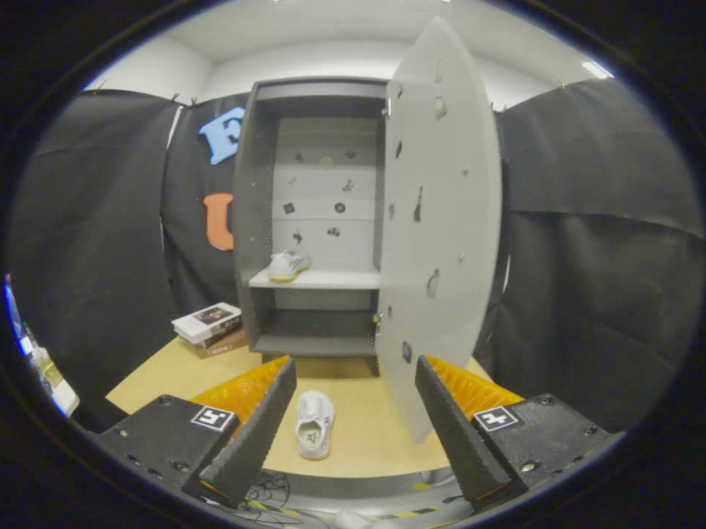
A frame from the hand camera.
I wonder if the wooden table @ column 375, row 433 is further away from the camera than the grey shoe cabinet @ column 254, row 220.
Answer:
Nope.
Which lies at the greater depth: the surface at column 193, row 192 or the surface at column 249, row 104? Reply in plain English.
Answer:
Comparing the surface at column 249, row 104 and the surface at column 193, row 192, the more distant object is the surface at column 193, row 192.
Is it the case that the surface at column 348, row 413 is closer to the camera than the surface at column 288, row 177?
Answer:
Yep.
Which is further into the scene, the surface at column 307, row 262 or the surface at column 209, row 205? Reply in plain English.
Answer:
Comparing the surface at column 209, row 205 and the surface at column 307, row 262, the more distant object is the surface at column 209, row 205.
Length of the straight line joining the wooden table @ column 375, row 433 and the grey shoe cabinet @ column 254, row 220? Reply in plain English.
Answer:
Straight-line distance, the wooden table @ column 375, row 433 to the grey shoe cabinet @ column 254, row 220: 72.0 cm.
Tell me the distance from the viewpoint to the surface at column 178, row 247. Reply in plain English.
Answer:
The image puts the surface at column 178, row 247 at a depth of 98.4 cm.
